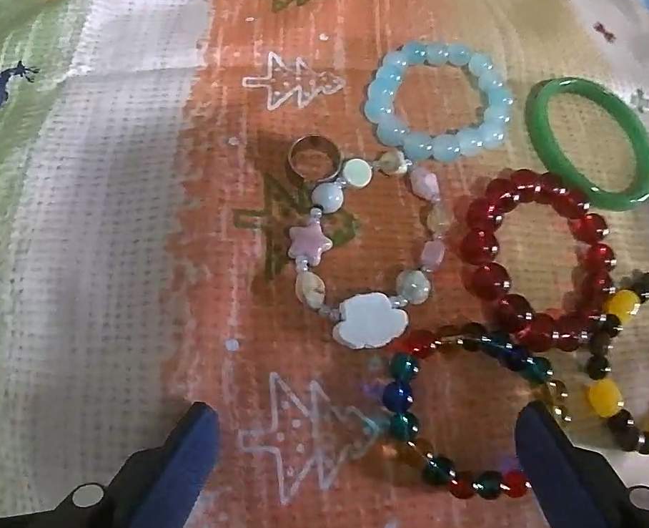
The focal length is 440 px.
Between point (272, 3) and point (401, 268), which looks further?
point (272, 3)

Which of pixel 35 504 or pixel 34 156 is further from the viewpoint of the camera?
pixel 34 156

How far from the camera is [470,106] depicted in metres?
0.172

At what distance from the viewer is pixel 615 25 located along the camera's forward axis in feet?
0.707

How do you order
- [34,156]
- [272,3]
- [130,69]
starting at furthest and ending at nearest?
1. [272,3]
2. [130,69]
3. [34,156]

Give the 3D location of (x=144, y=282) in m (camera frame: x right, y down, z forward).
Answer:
(-0.057, 0.005, 0.132)

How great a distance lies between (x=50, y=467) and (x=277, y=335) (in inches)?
3.36

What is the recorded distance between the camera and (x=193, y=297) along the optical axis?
132 mm

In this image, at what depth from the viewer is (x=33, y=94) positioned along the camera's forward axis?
0.154 metres

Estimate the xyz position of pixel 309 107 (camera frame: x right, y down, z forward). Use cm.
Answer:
(-0.7, -6.1, 16.5)

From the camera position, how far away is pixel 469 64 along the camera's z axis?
18.1cm

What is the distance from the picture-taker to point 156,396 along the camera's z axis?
119mm

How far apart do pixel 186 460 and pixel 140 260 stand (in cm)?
7.0

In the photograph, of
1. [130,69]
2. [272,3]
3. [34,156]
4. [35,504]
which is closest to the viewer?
[35,504]

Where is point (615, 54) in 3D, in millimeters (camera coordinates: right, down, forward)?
(172, -133, 202)

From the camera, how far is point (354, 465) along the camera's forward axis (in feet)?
0.396

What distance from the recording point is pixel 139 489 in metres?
0.072

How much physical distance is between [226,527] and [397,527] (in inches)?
2.01

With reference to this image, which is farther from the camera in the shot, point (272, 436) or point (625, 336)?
point (625, 336)

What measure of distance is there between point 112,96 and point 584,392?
0.713 ft

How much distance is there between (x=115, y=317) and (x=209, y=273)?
0.034 meters

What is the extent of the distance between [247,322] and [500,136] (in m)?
0.125

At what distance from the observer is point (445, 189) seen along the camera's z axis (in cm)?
15.7
